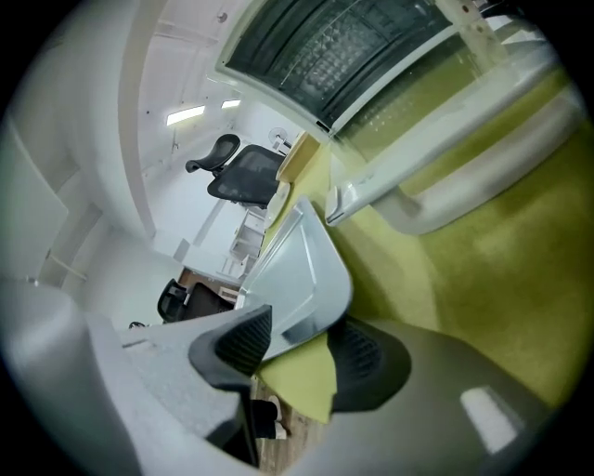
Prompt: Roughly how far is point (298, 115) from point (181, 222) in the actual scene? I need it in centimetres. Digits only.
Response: 315.1

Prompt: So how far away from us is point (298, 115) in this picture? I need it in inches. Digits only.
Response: 7.5

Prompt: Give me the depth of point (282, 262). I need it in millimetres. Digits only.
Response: 233

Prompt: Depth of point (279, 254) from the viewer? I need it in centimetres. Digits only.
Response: 25.7

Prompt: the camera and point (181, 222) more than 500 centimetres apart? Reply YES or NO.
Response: NO.

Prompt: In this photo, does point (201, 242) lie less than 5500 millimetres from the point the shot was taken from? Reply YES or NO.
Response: YES.

